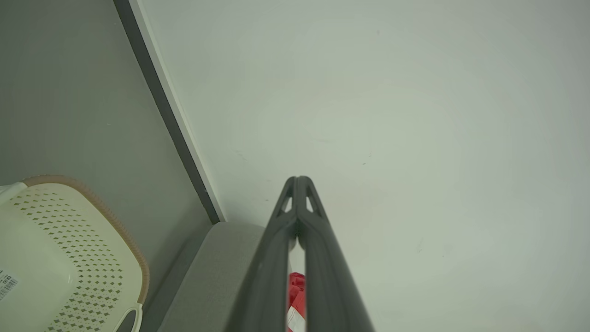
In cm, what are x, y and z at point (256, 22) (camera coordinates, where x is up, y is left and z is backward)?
(35.2, 9.1, -50.4)

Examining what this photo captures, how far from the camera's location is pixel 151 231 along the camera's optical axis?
25.10 inches

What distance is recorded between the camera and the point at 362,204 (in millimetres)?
678

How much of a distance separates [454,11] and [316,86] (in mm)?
325

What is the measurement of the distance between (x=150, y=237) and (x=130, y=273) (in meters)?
0.252

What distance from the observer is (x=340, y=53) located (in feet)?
1.730

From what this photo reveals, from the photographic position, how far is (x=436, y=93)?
524mm

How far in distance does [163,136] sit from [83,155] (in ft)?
0.797

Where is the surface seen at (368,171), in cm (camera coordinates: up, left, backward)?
(1.3, -20.3, -63.0)

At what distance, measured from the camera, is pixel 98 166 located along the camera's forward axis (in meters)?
0.488

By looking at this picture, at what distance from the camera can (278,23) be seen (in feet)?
1.650

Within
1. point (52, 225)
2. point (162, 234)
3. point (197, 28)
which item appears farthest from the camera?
point (162, 234)

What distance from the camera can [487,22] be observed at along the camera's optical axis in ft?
1.467

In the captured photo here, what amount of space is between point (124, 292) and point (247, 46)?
584mm

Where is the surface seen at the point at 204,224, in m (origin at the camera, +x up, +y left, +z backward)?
(-0.180, 0.338, -0.831)

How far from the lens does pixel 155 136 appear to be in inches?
25.48

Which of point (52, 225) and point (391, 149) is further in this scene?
point (391, 149)

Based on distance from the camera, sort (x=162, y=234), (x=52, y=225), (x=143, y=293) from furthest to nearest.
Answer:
(x=162, y=234), (x=143, y=293), (x=52, y=225)

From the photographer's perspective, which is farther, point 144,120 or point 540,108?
point 144,120

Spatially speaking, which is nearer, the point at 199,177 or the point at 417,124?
the point at 417,124

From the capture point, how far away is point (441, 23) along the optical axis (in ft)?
1.522

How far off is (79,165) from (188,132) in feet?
0.903

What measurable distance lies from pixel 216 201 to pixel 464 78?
0.800 meters
